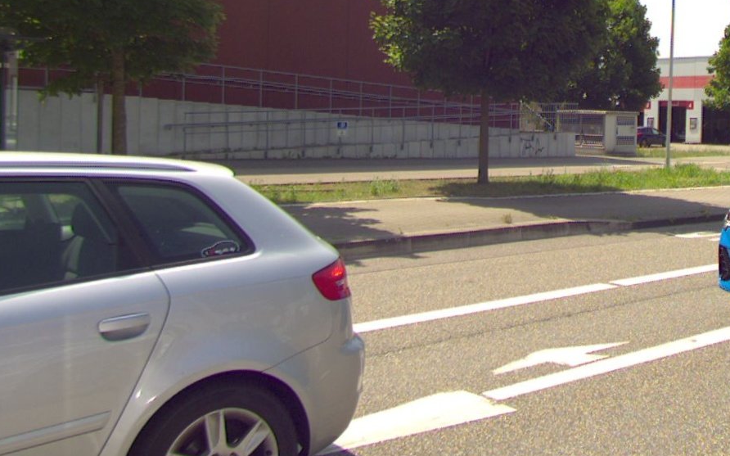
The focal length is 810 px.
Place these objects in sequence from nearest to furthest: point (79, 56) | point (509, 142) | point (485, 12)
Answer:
point (79, 56) → point (485, 12) → point (509, 142)

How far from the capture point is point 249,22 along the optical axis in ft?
87.1

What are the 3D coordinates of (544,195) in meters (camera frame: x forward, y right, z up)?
(16.29, 3.66, 0.61)

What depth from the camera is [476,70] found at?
54.0 ft

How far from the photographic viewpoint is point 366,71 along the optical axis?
95.2ft

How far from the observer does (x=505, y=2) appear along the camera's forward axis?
49.1ft

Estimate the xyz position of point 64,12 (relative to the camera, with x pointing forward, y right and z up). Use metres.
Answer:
(11.38, -3.97, 2.78)

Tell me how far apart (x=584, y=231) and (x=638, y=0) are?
32.9 meters

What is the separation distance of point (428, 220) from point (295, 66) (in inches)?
661

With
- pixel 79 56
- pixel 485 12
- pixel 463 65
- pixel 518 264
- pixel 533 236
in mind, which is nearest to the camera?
pixel 518 264

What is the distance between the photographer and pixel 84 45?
14895 mm

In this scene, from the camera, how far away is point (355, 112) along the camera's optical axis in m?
29.0

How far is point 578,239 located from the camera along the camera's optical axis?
1168 centimetres

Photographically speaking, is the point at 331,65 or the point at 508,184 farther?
the point at 331,65

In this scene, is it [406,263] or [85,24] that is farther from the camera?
[85,24]

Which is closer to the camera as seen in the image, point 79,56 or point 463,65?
point 79,56

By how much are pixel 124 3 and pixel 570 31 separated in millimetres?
8292

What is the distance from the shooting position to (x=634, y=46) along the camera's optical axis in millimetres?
38777

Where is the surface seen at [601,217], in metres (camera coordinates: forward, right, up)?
(12.94, 3.87, 0.14)

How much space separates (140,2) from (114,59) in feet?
5.97

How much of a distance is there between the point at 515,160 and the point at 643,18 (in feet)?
59.2

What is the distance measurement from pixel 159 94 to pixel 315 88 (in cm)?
521

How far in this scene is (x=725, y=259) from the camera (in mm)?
6503
